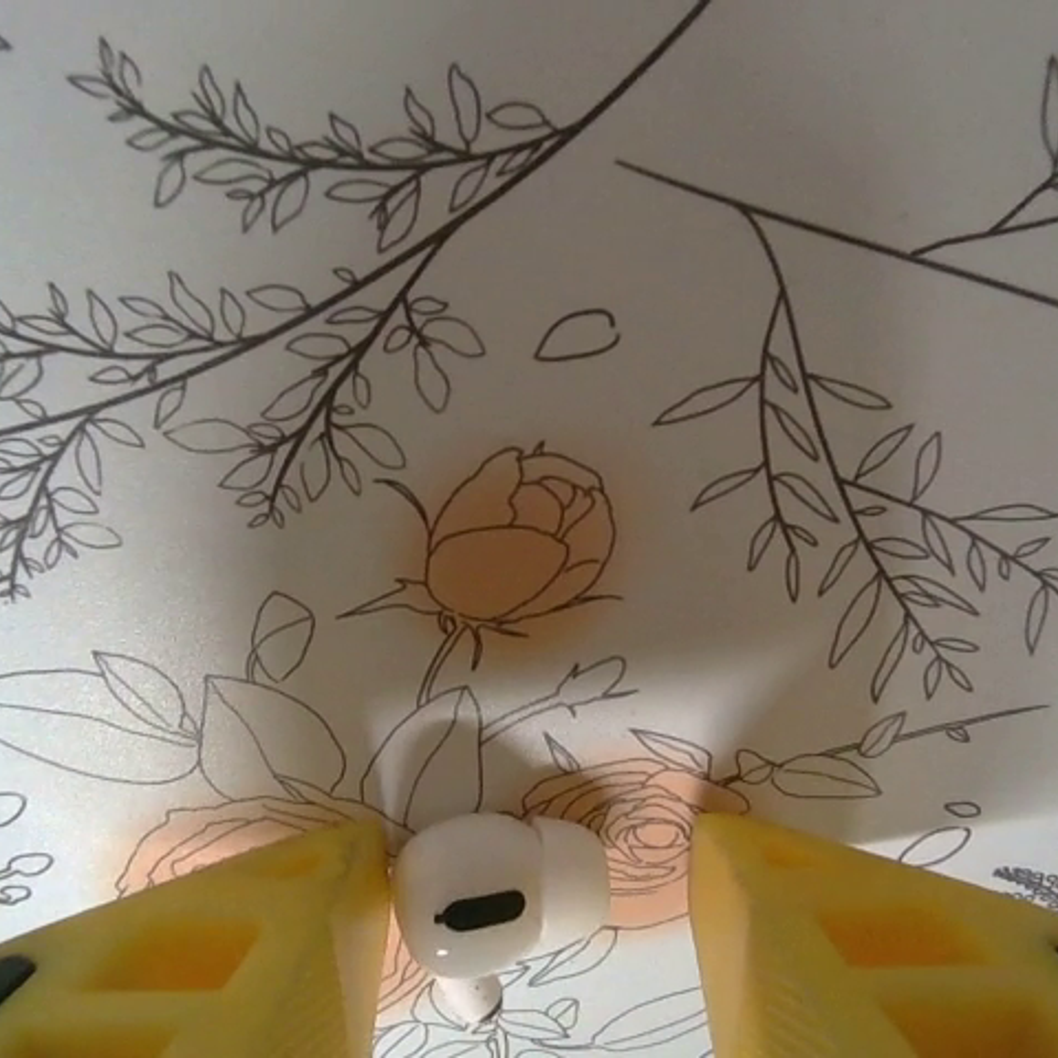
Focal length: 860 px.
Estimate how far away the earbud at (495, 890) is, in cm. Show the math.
Real span ≈ 2.2 cm
Edges: (415, 957), (574, 825)
Apparent span = √((574 - 415)² + (957 - 825)²) = 207 px
Depth = focal length × real span / apparent span = 860 × 2.2 / 207 = 9.1 cm
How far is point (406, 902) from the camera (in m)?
0.091
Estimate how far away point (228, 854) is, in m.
0.096
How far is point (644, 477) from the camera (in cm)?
7.6
